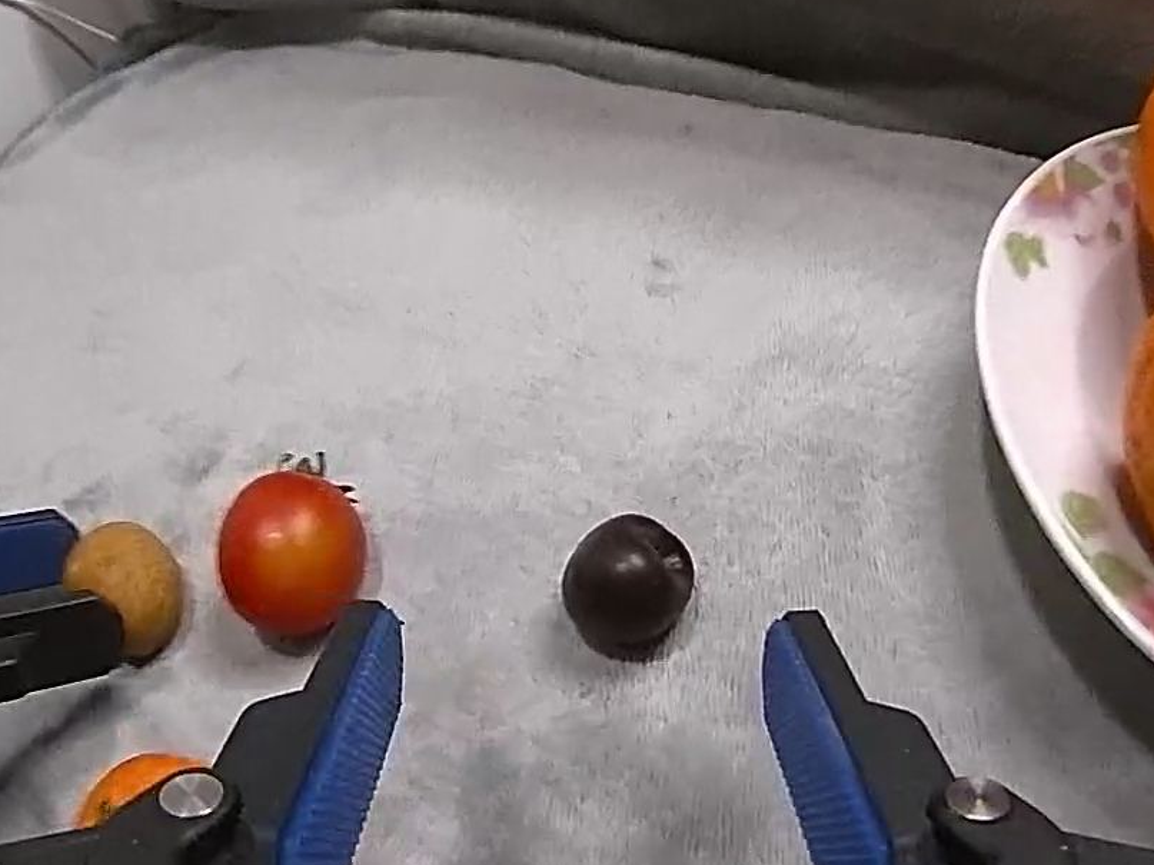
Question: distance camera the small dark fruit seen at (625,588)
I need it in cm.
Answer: 15 centimetres

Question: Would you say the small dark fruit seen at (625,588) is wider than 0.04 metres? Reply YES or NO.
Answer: NO

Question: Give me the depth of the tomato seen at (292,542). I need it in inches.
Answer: 6 inches

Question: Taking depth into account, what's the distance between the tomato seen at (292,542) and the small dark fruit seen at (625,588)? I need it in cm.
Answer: 6 centimetres

